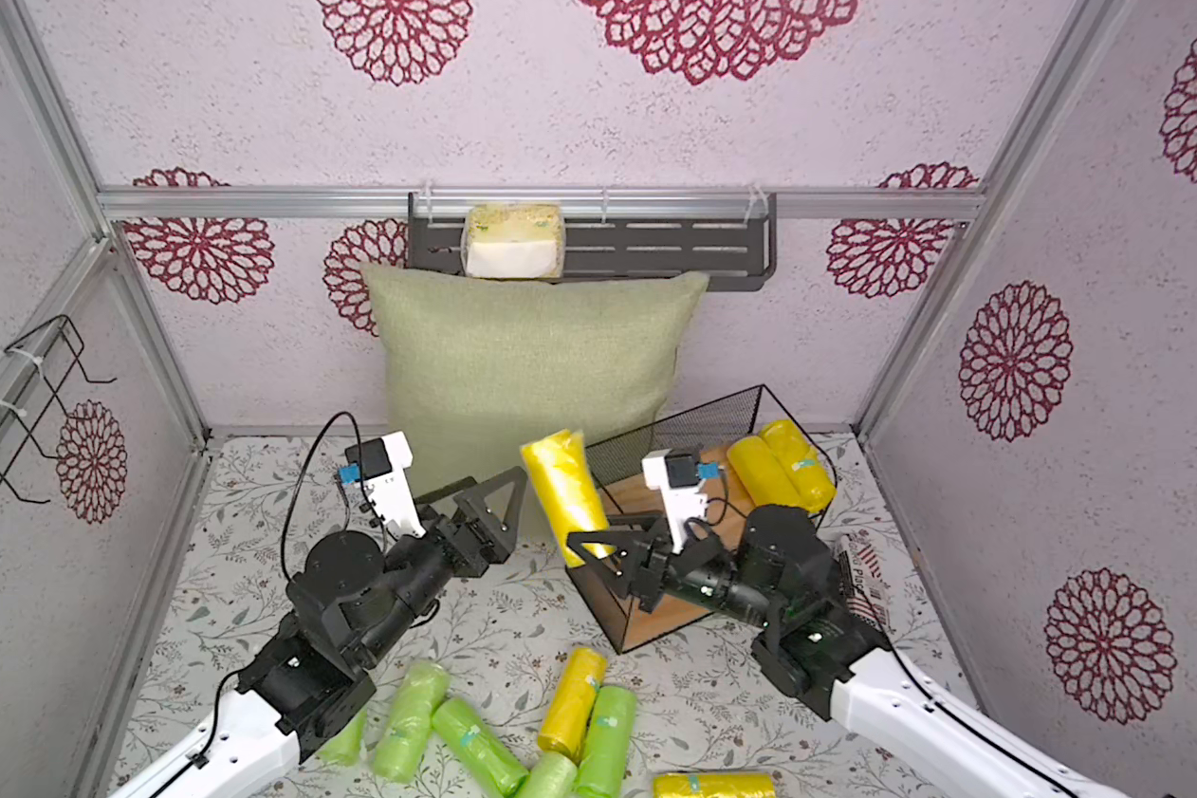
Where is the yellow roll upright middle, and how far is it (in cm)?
(579, 675), 90.9 cm
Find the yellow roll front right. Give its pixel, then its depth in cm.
(690, 797), 80.9 cm
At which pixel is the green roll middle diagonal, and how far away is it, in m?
(470, 740), 0.844 m
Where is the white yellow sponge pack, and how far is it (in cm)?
(502, 241), 92.1 cm
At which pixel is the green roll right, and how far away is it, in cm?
(609, 727), 86.3 cm
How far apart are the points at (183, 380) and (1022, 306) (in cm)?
124.1
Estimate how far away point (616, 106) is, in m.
0.870
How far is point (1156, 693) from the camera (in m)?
0.734
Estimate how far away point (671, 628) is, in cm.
98.9
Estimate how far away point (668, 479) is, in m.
0.633
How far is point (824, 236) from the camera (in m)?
1.007
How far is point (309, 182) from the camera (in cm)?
94.2
